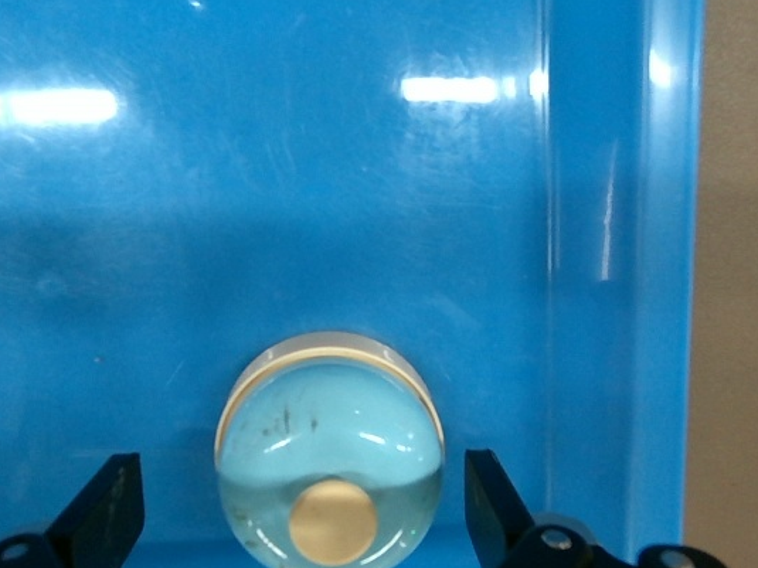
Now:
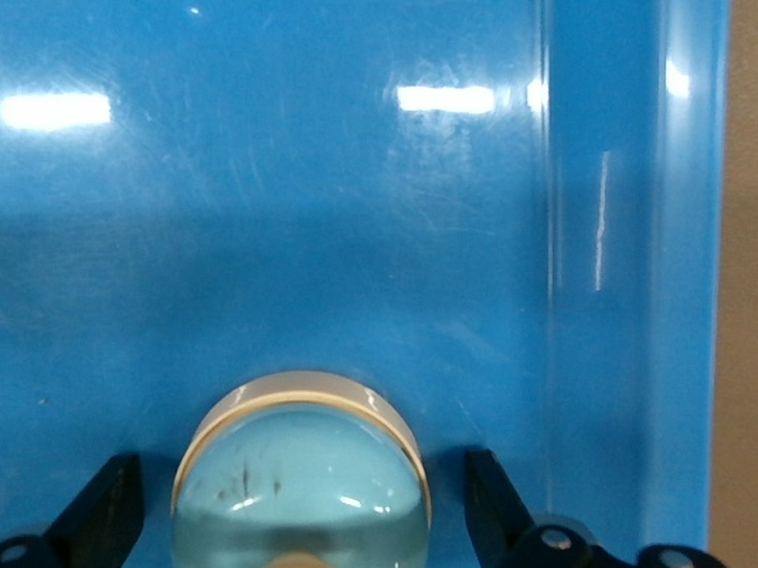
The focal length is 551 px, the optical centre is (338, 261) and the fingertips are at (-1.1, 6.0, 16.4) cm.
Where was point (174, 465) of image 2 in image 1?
[215, 417]
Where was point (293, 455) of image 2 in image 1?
[327, 398]
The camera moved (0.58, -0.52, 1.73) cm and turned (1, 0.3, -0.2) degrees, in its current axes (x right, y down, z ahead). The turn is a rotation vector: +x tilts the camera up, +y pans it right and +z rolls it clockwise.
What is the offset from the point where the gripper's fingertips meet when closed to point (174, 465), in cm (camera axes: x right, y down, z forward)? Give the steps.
Match in image 1: (215, 417)
Lens distortion: small
Without the rotation = (215, 417) rotated by (-1, -0.3, 0.2) degrees = (211, 427)
Disparity in y = 427 - 465 = -38 px
Pixels from centre = 427 - 261 = 166 px
Depth = (focal length * move down - pixels from centre * move ahead) / disparity = (551 * (-0.52) - 166 * 1.73) / (-38) = (-286.52 - 287.18) / (-38) = -573.7 / (-38) = 15.1 cm
Right of the camera = (x - centre x) * depth / focal length = (174 - 338) * 15.1 / 551 = -4.5 cm
Down from the camera = (y - centre y) * depth / focal length = (465 - 261) * 15.1 / 551 = 5.6 cm
From the fingertips = (right, down, depth) - fingertips = (-4.5, 5.6, 15.1) - (-1.1, 6.0, 16.4) = (-3.4, -0.4, -1.3) cm
If I closed now, would that point be between the fingertips? maybe
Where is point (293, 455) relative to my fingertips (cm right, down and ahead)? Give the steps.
Match in image 1: (327, 398)
Lens distortion: small
Without the rotation = (327, 398) rotated by (-1, -0.3, 0.2) degrees = (324, 408)
Disparity in y = 408 - 455 = -47 px
Pixels from centre = 408 - 261 = 147 px
Depth = (focal length * move down - pixels from centre * move ahead) / disparity = (551 * (-0.52) - 147 * 1.73) / (-47) = (-286.52 - 254.31) / (-47) = -540.83 / (-47) = 11.5 cm
Right of the camera = (x - centre x) * depth / focal length = (293 - 338) * 11.5 / 551 = -0.9 cm
Down from the camera = (y - centre y) * depth / focal length = (455 - 261) * 11.5 / 551 = 4.0 cm
From the fingertips = (right, down, depth) - fingertips = (-0.9, 4.0, 11.5) - (-1.1, 6.0, 16.4) = (0.2, -2.0, -4.9) cm
If I closed now, would that point be between the fingertips? no
